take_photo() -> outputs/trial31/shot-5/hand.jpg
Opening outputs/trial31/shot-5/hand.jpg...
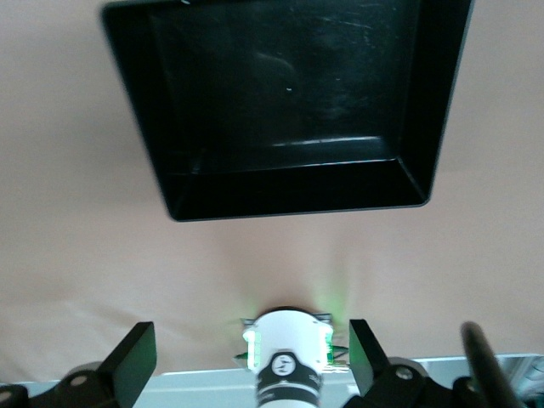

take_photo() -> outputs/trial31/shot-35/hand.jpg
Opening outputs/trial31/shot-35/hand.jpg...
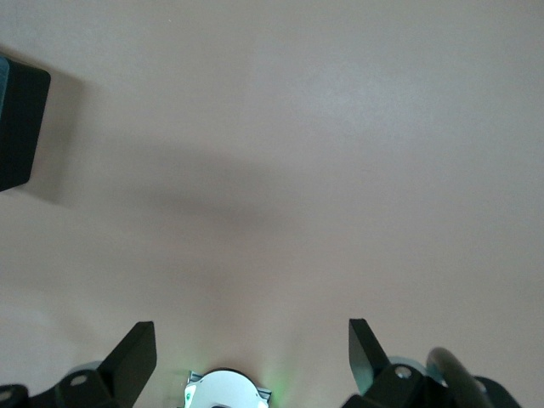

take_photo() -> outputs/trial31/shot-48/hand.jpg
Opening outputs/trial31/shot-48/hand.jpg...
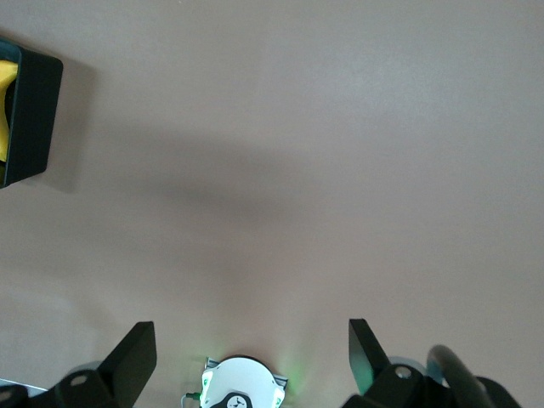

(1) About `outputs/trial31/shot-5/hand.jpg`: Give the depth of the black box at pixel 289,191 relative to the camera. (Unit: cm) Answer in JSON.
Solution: {"answer_cm": 43.8}
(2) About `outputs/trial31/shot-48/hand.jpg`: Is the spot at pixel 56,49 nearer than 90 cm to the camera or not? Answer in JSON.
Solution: {"answer": true}
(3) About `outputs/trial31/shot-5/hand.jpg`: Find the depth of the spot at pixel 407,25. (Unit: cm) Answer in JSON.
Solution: {"answer_cm": 36.8}
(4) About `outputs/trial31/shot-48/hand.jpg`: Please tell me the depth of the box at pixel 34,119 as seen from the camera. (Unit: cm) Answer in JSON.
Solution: {"answer_cm": 55.6}
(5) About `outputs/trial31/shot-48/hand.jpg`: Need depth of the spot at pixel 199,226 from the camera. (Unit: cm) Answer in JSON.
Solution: {"answer_cm": 64.5}
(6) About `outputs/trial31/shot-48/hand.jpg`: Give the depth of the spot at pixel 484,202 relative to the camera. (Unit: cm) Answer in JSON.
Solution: {"answer_cm": 56.8}
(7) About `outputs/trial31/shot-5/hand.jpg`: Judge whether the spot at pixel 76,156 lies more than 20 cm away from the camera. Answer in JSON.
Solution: {"answer": true}
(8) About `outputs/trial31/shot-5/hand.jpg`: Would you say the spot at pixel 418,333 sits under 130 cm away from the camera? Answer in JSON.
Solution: {"answer": true}
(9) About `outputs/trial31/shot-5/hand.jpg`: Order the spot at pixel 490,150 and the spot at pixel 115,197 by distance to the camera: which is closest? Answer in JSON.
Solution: {"answer": "spot at pixel 490,150"}
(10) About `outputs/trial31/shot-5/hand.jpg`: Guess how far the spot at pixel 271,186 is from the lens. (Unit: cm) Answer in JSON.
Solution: {"answer_cm": 45.2}
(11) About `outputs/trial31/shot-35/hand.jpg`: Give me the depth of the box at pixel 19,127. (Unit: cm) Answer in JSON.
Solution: {"answer_cm": 55.2}
